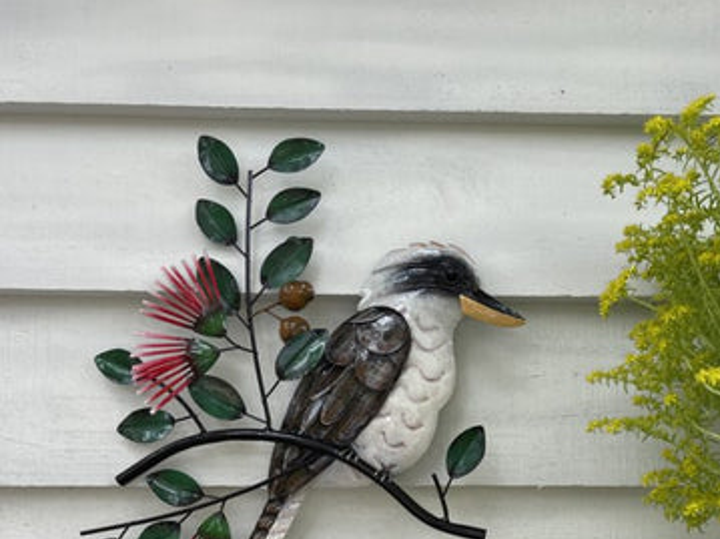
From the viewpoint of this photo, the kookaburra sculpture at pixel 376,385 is 1.262 metres away.
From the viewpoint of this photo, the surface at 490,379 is 1.335 metres away.
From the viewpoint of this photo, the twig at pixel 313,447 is 1.257 metres away.
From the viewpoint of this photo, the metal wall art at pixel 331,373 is 1.275 metres away.
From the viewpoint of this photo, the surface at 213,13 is 1.342 metres away.
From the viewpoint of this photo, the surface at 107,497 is 1.307 metres away.
